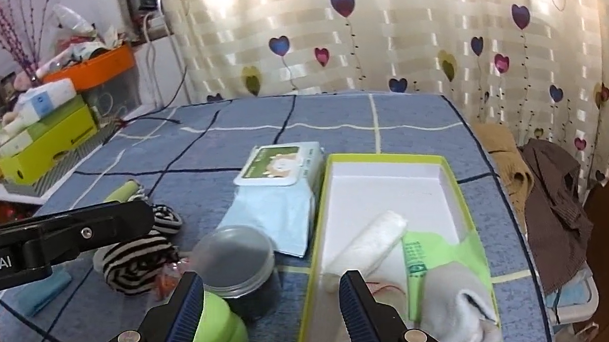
> Is the round container located at (x=235, y=259) sitting left or right of the white towel located at (x=368, y=250) in the photo?
left
> Picture-wise, does getting the green-rimmed white box located at (x=418, y=187) to the white towel located at (x=368, y=250) require moving it down or up?
down
> In the image, to move the green packet to the green-rimmed white box located at (x=418, y=187), is the direction down or up?
up
> Is the round container located at (x=235, y=259) too wide to fit in a gripper that opens to 6 inches?
no
> Given the location of the round container located at (x=235, y=259), what camera-frame translation (left/right, up/down, forward/back) would bring the green-rimmed white box located at (x=418, y=187) to it? In inches, please. No need to be exact. Positive means right and up and forward.
(-8, -2, -4)
> The round container located at (x=235, y=259) doesn't move. Which way, right or left, does the green packet need to travel in the image to reach it?
left
